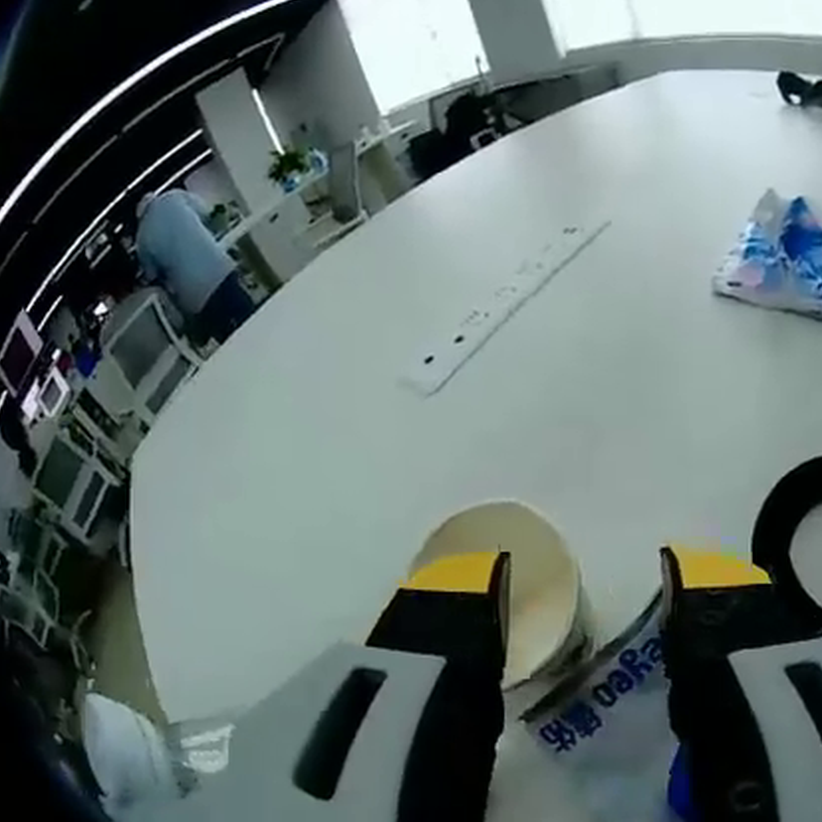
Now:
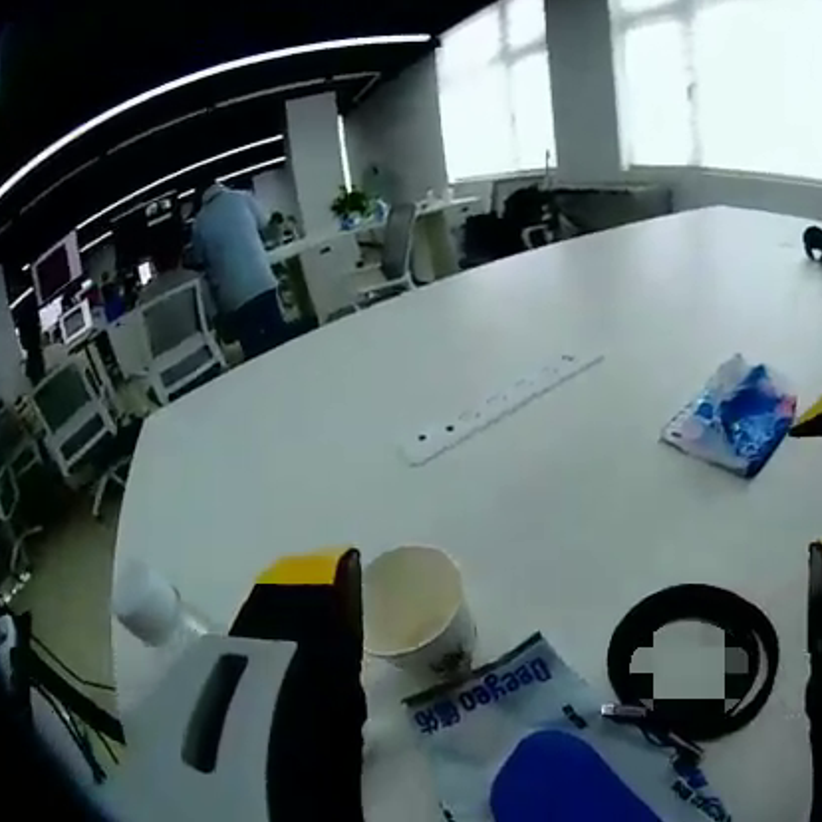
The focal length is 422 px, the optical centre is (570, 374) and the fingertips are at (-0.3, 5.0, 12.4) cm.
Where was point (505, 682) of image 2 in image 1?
[647, 653]
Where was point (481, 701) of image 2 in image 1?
[622, 690]
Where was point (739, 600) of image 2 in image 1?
out of view
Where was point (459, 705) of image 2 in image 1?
[595, 704]
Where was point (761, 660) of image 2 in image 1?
out of view
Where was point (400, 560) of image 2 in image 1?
[474, 527]
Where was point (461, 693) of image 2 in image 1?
[594, 688]
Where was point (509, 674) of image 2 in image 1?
[650, 641]
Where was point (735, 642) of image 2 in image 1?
out of view
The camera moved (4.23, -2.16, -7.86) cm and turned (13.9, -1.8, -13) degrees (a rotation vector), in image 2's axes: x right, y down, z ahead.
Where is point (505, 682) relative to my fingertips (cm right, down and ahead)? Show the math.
Match in image 1: (647, 653)
Lens distortion: too large to triangulate
Estimated depth ≈ 19.6 cm
Right of the camera ≈ -3.8 cm
Down from the camera ≈ 18.0 cm
Offset = (right, down, depth) - fingertips = (-3.8, 18.0, 19.6) - (-0.3, 5.0, 12.4) = (-3.5, 13.0, 7.2) cm
Between the fingers? no
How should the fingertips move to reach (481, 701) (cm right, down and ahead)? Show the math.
Match in image 1: (622, 690)
Lens distortion: too large to triangulate
Estimated depth ≈ 18.5 cm
Right of the camera ≈ -5.1 cm
Down from the camera ≈ 19.0 cm
Offset = (right, down, depth) - fingertips = (-5.1, 19.0, 18.5) - (-0.3, 5.0, 12.4) = (-4.8, 14.0, 6.1) cm
Between the fingers? no
